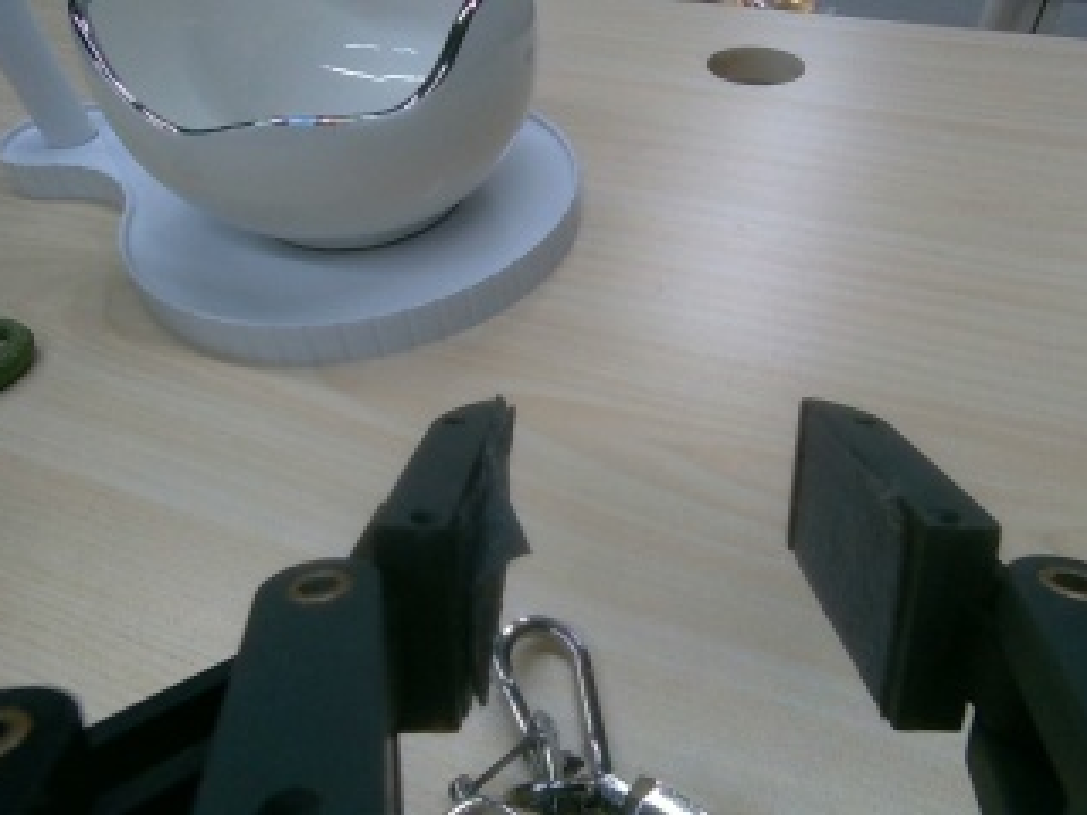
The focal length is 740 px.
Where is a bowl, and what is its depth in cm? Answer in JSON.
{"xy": [236, 100], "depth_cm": 25.3}
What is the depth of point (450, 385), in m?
0.225
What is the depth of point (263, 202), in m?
0.208
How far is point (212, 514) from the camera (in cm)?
19.4
